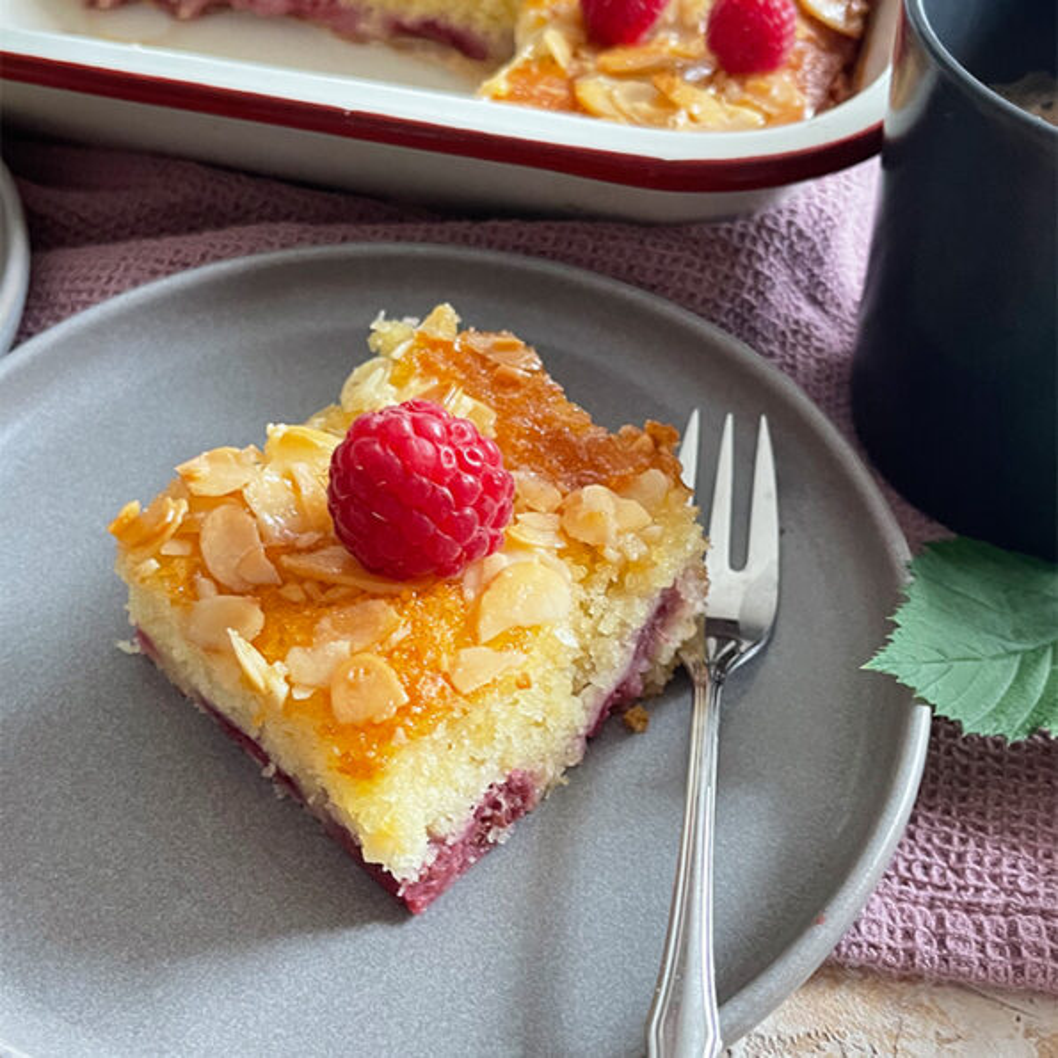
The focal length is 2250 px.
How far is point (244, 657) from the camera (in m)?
0.266
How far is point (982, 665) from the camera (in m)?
0.290
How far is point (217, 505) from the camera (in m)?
0.282
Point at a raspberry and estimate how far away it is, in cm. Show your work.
Position in the image: (418, 491)
Endpoints: (331, 463), (507, 521)
Span in pixels = sqrt((507 - 331)^2 + (521 - 463)^2) = 185 px
Real span: about 2.2 cm
Depth = focal length * real span / span in pixels = 2250 * 2.2 / 185 = 26.8 cm
